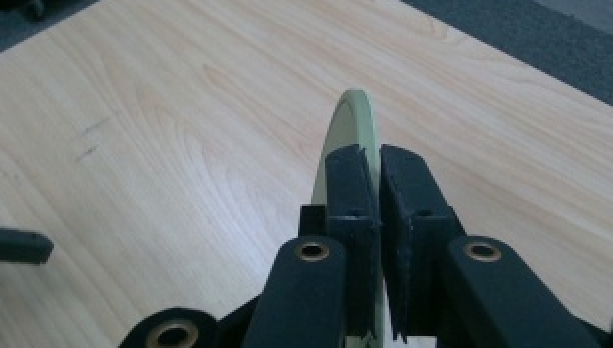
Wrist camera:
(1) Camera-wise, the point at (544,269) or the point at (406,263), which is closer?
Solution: the point at (406,263)
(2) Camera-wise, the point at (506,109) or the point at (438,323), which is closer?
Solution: the point at (438,323)
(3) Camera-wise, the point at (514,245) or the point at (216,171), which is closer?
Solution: the point at (514,245)
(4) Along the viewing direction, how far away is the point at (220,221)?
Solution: around 29.7cm
